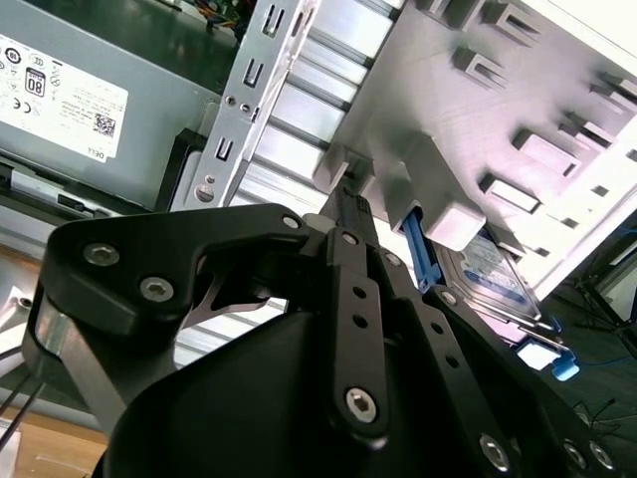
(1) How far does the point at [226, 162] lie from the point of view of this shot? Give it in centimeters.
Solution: 18.8 centimeters
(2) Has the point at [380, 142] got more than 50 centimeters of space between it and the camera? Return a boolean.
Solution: false
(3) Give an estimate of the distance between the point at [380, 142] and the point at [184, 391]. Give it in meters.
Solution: 0.320 meters
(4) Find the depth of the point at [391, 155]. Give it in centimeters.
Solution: 35.8 centimeters
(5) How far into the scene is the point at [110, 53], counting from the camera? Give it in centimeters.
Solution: 17.8 centimeters
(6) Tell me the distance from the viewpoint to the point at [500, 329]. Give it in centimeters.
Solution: 26.3 centimeters
